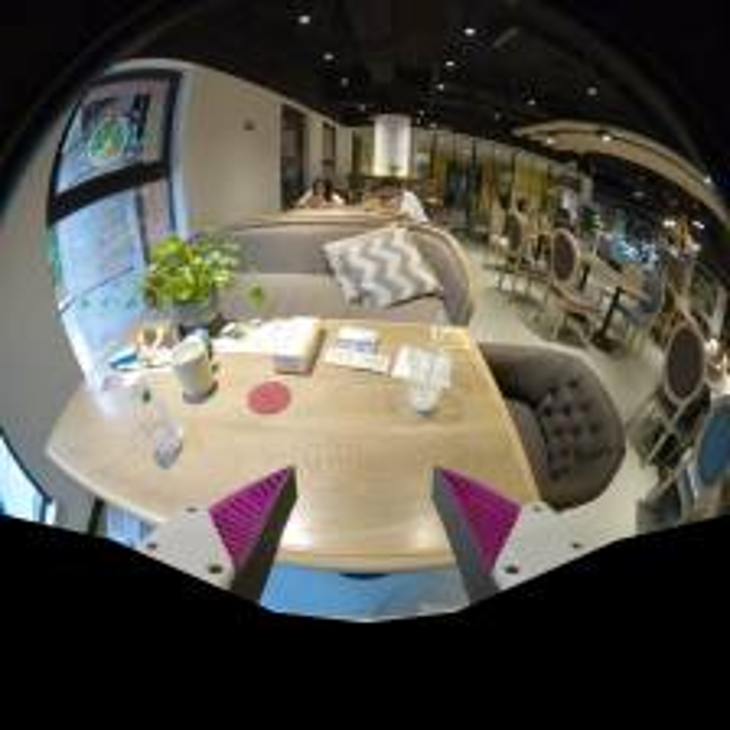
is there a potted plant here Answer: Yes.
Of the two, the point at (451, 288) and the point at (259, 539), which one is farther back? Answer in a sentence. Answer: Measured from the camera, the farther of the point at (451, 288) and the point at (259, 539) is the point at (451, 288).
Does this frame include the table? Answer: Yes.
